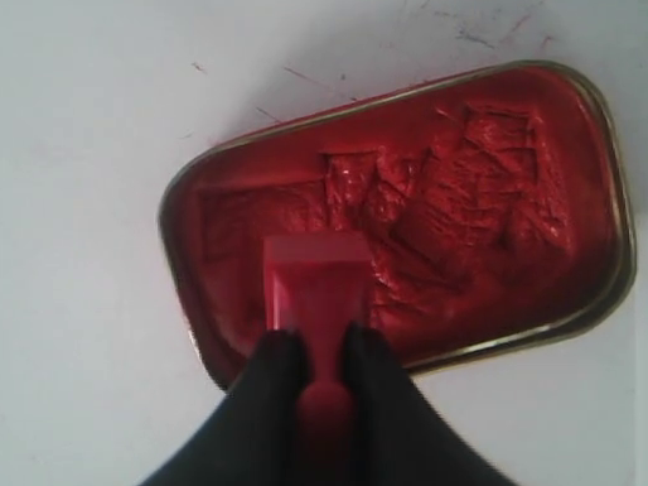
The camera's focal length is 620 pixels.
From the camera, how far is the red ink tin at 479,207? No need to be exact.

It's 19 centimeters away.

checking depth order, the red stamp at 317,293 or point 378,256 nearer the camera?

The closer one is the red stamp at 317,293.

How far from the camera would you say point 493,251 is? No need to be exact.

It's roughly 19 centimeters from the lens.

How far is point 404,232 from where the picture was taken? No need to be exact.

Roughly 19 centimeters.

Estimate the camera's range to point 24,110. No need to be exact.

About 19 centimeters.

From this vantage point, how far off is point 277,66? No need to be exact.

Somewhere near 19 centimeters.

